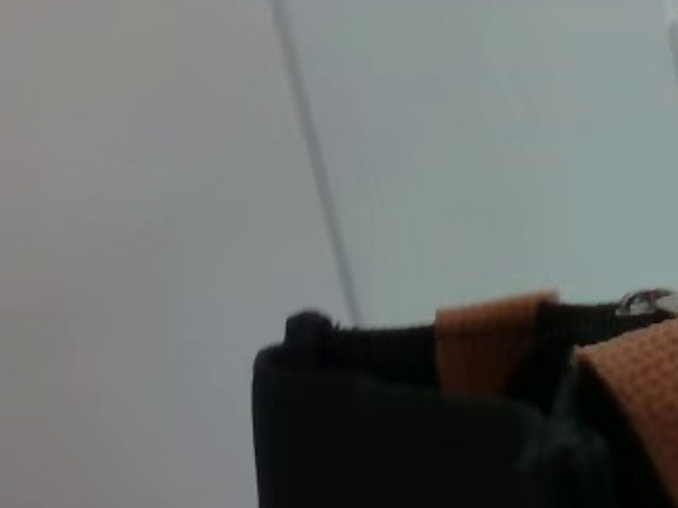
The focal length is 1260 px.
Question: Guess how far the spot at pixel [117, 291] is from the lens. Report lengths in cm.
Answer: Maybe 46.7 cm.

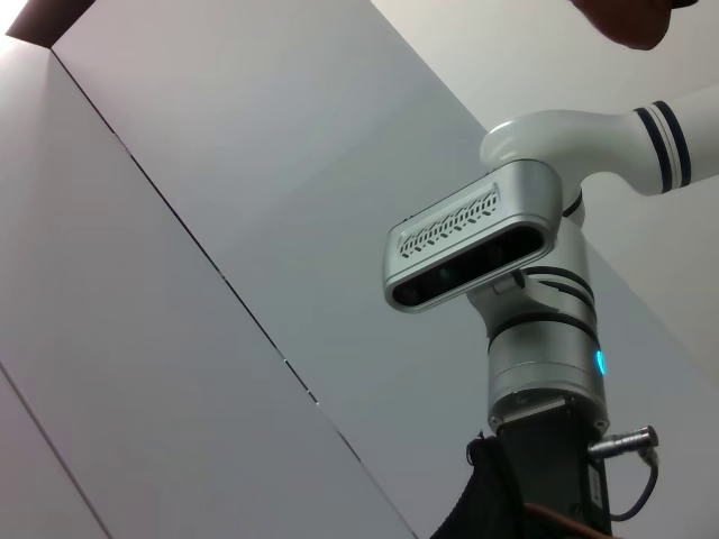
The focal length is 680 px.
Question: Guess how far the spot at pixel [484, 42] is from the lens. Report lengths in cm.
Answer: Maybe 202.8 cm.

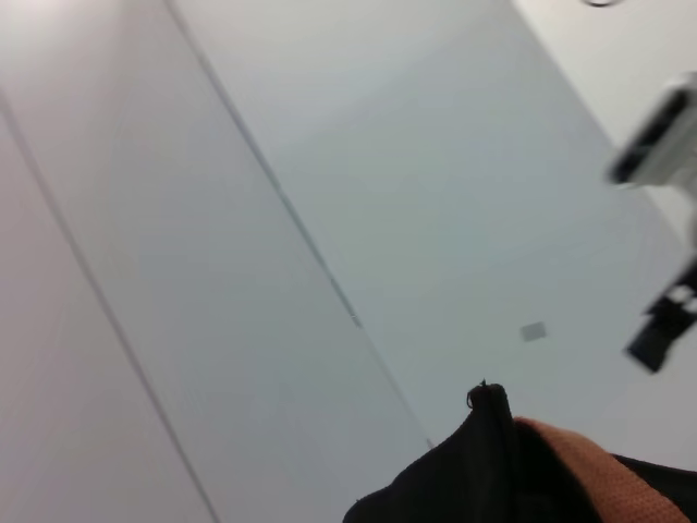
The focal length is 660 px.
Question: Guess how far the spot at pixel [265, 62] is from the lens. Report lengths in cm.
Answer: Maybe 91.3 cm.

